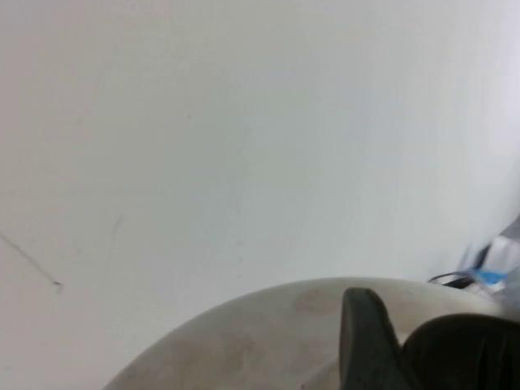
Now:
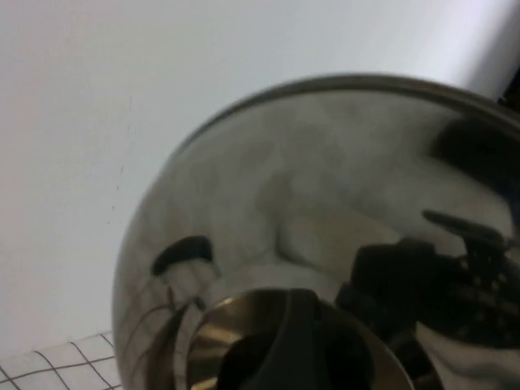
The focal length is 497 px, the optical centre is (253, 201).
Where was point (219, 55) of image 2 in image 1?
[300, 123]
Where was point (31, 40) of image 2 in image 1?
[144, 175]
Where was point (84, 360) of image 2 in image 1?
out of view
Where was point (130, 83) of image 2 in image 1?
[228, 175]
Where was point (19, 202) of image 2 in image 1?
[166, 296]
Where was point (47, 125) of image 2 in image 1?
[172, 231]
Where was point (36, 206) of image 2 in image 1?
[180, 294]
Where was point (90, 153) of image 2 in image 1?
[211, 240]
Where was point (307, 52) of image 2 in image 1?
[386, 84]
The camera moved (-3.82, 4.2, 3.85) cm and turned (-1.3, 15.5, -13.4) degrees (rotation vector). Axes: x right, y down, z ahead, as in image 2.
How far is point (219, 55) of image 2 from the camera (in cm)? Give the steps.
Same point in image 1: (300, 123)
Lens distortion: small
Corrected for the turn = (300, 123) rotated by (1.3, -15.5, 13.4) degrees = (184, 108)
Shift in y = 108 - 55 = 53 px
Pixels from centre = 108 - 201 = -93 px
Depth = (focal length * move down - pixels from centre * move ahead) / shift = (497 * 4.2 - (-93) * 3.85) / 53 = (2087.4 - (-358.05)) / 53 = 2445.45 / 53 = 46.1 cm
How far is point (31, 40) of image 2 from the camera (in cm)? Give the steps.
Same point in image 1: (144, 175)
Lens distortion: small
Corrected for the turn = (144, 175) rotated by (1.3, -15.5, 13.4) degrees = (3, 117)
Shift in y = 117 - 40 = 77 px
Pixels from centre = 117 - 201 = -84 px
Depth = (focal length * move down - pixels from centre * move ahead) / shift = (497 * 4.2 - (-84) * 3.85) / 77 = (2087.4 - (-323.4)) / 77 = 2410.8 / 77 = 31.3 cm
